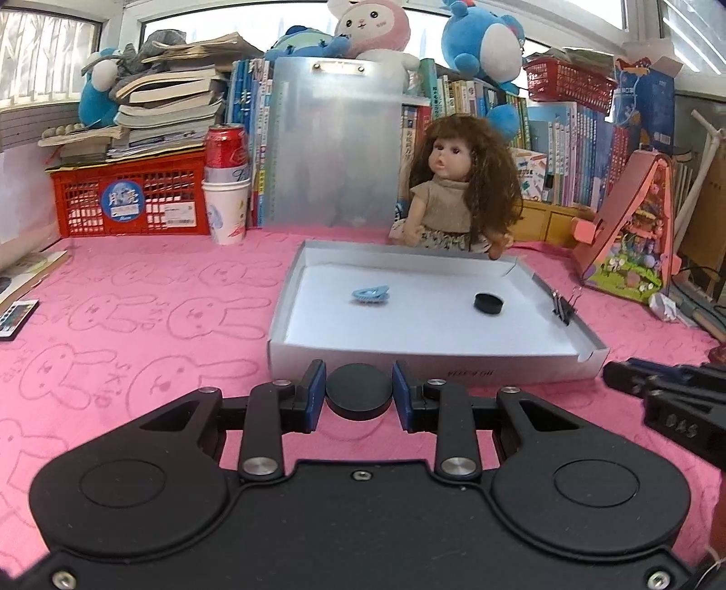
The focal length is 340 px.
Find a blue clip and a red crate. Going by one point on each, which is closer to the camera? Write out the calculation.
Blue clip: pixel (371, 293), depth ~ 36.1 cm
Red crate: pixel (126, 195), depth ~ 49.2 cm
Compare the depths: 36.1 < 49.2
Closer to the camera: blue clip
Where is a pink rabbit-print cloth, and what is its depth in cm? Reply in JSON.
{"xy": [135, 317], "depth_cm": 29.2}
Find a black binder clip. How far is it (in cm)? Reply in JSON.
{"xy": [561, 308], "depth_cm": 32.9}
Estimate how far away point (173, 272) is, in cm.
39.2
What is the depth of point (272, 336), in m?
0.236
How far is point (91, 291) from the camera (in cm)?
32.6
